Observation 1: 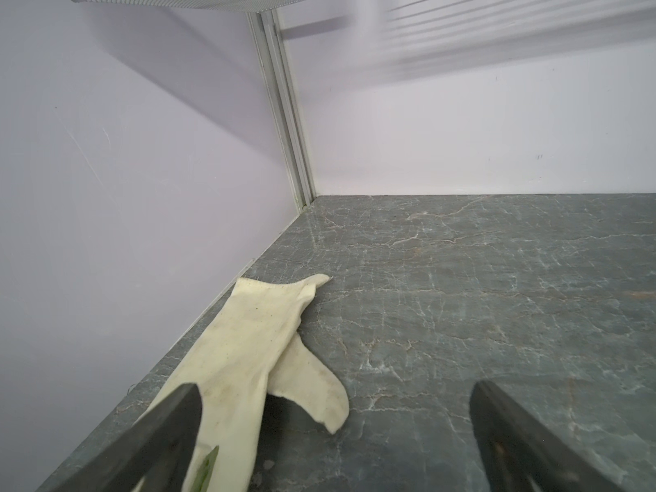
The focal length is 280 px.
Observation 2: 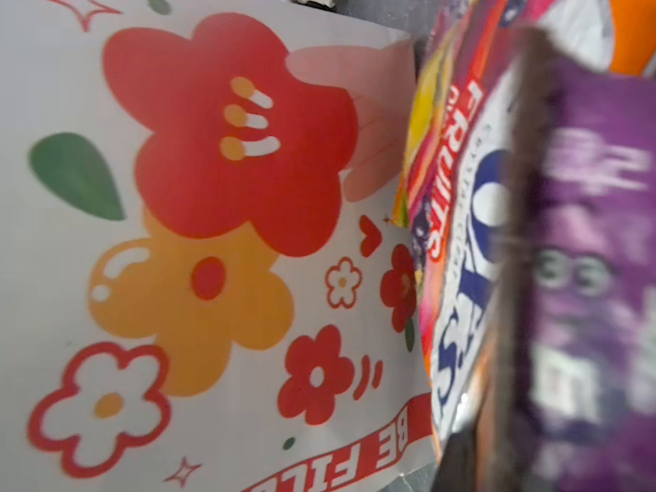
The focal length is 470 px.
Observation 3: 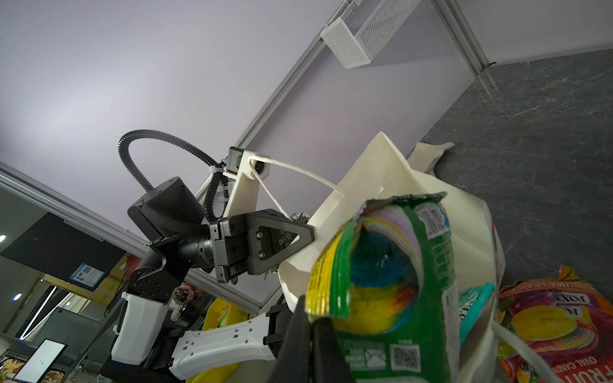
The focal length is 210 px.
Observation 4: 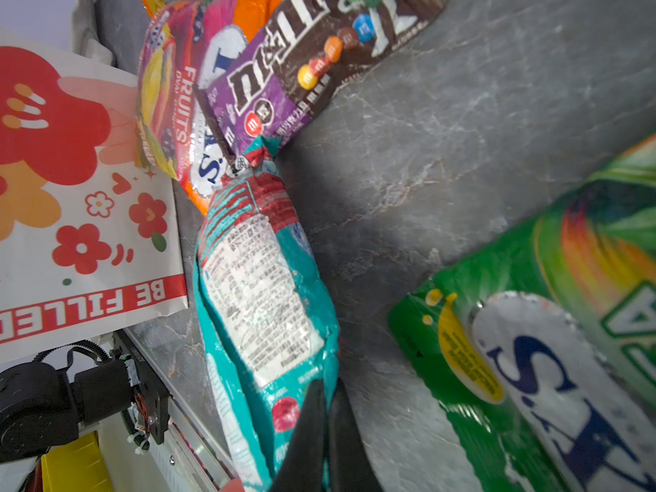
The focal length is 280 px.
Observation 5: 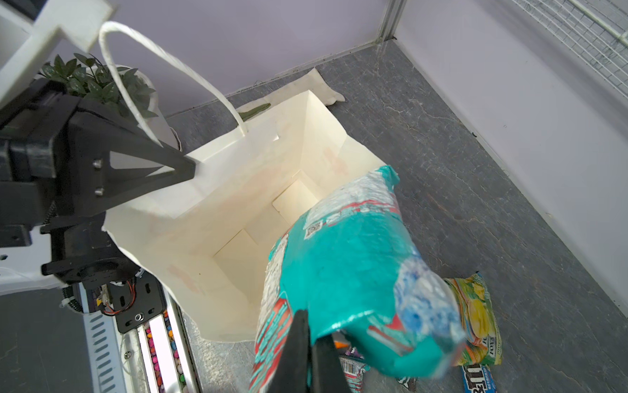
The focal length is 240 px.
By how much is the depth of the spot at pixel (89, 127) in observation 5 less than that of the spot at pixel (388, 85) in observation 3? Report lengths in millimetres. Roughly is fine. 472 millimetres
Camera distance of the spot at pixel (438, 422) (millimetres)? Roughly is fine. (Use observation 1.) 188 millimetres
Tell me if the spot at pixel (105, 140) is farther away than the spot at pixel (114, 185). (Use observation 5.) No
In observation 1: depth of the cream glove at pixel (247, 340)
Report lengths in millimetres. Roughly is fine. 274 millimetres
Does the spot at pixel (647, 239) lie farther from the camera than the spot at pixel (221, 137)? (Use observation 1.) No
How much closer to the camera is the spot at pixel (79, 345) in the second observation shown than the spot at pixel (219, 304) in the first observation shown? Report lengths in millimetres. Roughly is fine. 175 millimetres
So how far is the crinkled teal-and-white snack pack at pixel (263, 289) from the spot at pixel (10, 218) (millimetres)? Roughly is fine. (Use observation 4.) 194 millimetres
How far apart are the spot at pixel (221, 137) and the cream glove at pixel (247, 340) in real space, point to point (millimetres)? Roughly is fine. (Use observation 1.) 281 millimetres
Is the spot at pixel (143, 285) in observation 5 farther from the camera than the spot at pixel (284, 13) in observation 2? Yes
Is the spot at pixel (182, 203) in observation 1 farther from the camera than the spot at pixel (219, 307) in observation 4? Yes
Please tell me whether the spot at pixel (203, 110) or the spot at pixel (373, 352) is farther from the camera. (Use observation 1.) The spot at pixel (203, 110)
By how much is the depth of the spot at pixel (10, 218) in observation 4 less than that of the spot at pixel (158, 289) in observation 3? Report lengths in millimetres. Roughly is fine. 135 millimetres
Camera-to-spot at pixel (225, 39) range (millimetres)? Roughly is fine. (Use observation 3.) 518 millimetres
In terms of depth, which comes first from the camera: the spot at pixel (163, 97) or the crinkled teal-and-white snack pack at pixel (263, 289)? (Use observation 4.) The crinkled teal-and-white snack pack at pixel (263, 289)
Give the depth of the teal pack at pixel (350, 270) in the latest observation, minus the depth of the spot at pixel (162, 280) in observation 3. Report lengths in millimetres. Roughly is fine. -209 millimetres
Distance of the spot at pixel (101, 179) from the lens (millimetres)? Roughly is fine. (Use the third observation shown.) 573 millimetres
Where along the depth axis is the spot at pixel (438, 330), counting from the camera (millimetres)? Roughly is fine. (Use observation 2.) 120 millimetres
